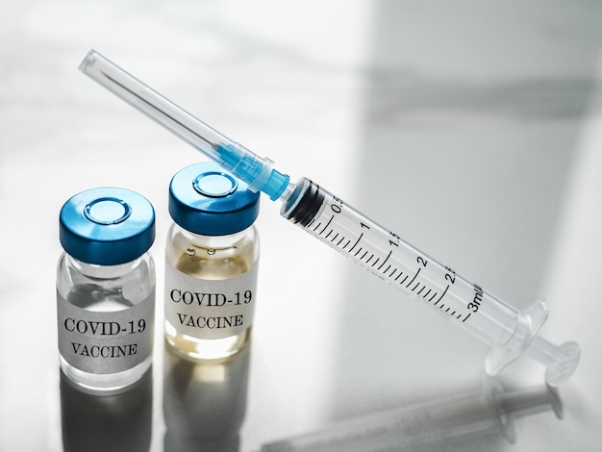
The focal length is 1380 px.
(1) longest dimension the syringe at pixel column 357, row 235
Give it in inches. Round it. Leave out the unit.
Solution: 5
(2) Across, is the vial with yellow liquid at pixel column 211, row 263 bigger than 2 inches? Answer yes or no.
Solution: No
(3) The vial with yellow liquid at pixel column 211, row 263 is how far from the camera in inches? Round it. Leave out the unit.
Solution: 12
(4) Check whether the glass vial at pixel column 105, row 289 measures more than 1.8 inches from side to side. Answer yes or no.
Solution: No
